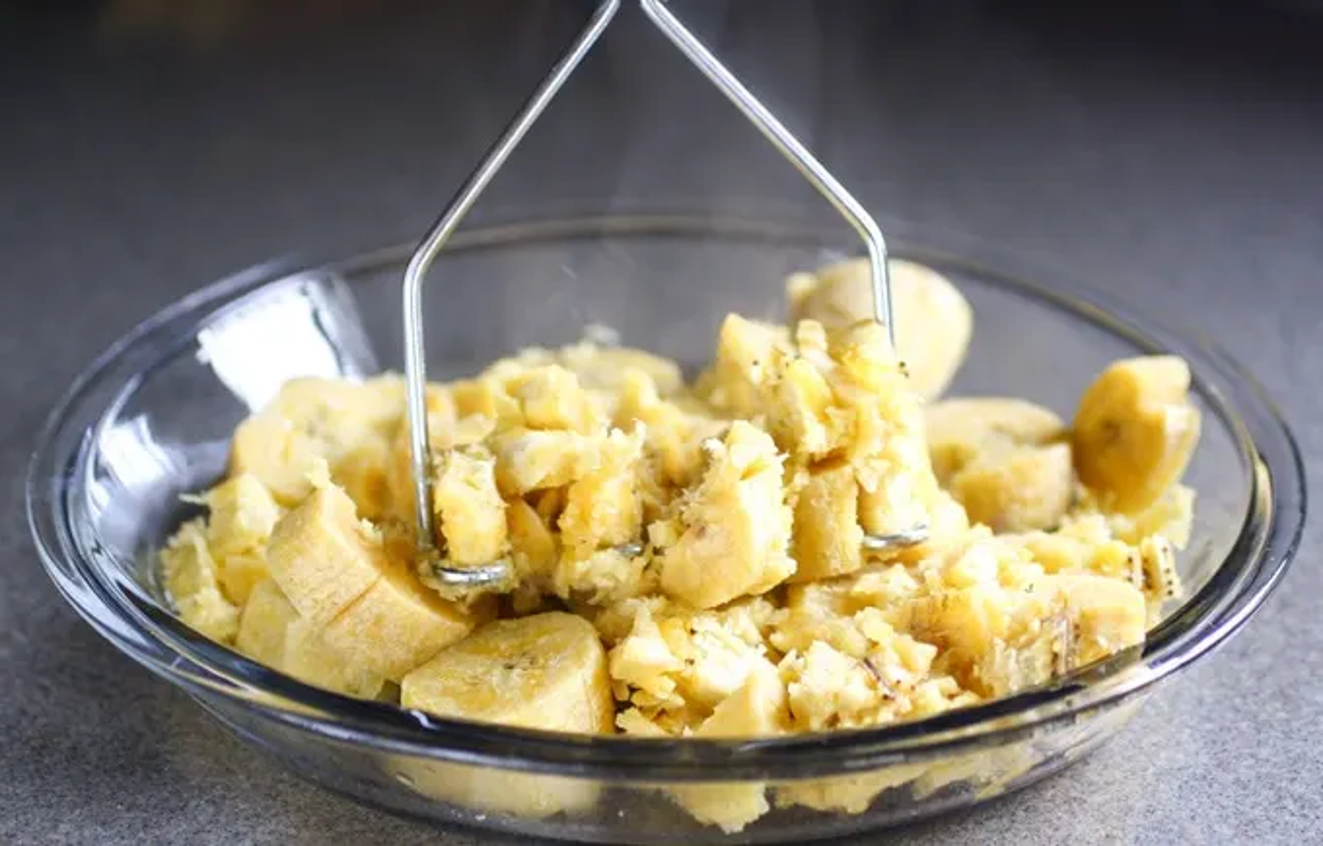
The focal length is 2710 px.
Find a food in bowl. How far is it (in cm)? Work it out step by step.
Pixel: (707, 533)
Edge pixels: (162, 564), (1189, 502)
Size in the image = √((1189 − 162)² + (564 − 502)²) = 1029 px
True size ≈ 20.0 cm
Distance from the camera = focal length × true size ÷ size in the image = 2710 × 20.0 ÷ 1029 = 52.7 cm
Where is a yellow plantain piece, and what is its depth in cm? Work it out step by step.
Pixel: (730, 526)
Edge pixels: (699, 607), (763, 432)
Size in the image = √((763 − 699)² + (607 − 432)²) = 186 px
True size ≈ 3.5 cm
Distance from the camera = focal length × true size ÷ size in the image = 2710 × 3.5 ÷ 186 = 51.0 cm
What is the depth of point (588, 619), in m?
0.531
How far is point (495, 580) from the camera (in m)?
0.520
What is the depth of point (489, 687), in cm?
50.3
